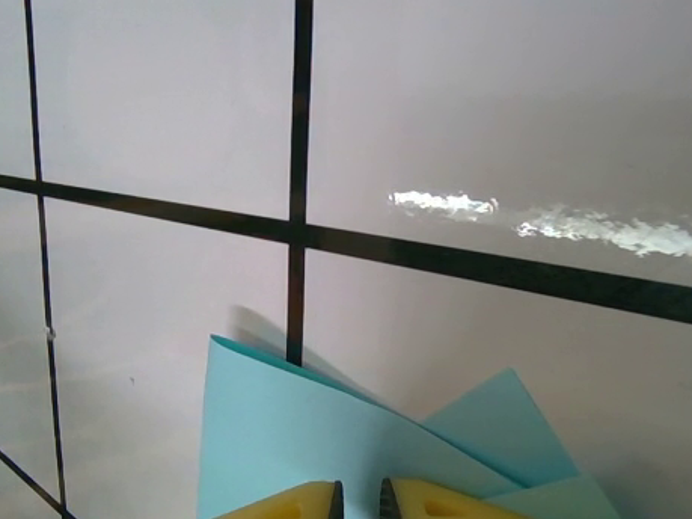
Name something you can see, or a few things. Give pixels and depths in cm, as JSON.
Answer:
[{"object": "layered paper", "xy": [306, 427], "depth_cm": 10.2}]

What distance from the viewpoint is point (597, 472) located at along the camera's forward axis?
0.071 m

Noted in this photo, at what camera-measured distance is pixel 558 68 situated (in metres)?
0.069

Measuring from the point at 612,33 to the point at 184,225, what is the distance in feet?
0.279

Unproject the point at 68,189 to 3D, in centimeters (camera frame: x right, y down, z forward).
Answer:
(-7.0, -1.8, 15.2)

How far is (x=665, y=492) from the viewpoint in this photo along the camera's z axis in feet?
0.217

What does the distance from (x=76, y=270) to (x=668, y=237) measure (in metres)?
0.139

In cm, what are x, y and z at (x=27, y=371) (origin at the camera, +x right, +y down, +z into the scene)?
(-10.0, 3.5, 18.6)

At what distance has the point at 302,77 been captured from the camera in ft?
0.314

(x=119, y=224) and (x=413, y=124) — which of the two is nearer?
(x=413, y=124)

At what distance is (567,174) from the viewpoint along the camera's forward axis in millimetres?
70

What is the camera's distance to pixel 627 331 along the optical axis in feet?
0.220

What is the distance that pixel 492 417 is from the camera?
8.0cm

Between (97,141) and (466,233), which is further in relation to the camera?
(97,141)

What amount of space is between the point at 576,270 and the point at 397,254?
26 millimetres

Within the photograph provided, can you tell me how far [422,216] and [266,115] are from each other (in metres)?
0.035

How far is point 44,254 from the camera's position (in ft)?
0.546

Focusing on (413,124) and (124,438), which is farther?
(124,438)
